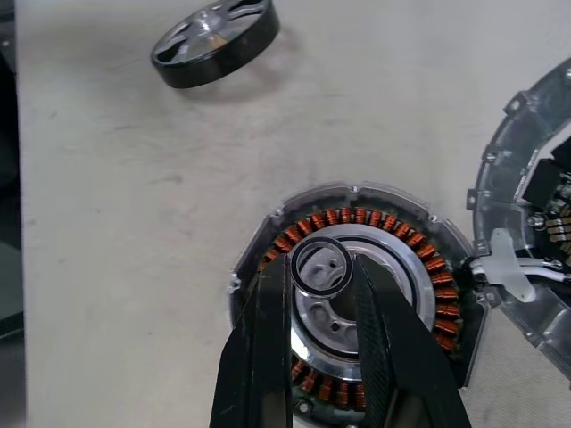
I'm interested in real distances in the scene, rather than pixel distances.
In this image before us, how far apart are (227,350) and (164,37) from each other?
0.738 feet

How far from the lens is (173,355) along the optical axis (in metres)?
0.15

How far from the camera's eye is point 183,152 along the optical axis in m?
0.20

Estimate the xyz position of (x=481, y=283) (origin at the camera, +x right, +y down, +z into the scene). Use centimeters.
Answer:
(6.4, 2.2, 11.1)

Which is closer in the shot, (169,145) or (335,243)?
(335,243)

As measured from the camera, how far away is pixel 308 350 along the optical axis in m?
0.12

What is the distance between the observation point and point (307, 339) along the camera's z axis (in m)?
0.12

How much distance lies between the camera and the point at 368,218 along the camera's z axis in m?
0.14

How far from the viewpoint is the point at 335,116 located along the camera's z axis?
19.6 centimetres

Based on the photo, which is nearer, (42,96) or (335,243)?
(335,243)

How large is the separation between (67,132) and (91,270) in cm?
10.2

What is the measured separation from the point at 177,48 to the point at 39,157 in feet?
0.35

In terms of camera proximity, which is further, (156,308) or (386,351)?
(156,308)

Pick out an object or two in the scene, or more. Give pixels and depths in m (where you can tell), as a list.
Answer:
- small dark ring [322, 266]
- housing [335, 194]: 0.144 m

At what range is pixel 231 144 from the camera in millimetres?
195

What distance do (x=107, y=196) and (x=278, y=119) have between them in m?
0.10

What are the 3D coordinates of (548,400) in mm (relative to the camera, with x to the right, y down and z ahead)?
(95, 67, 123)

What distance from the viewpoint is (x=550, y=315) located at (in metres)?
0.10
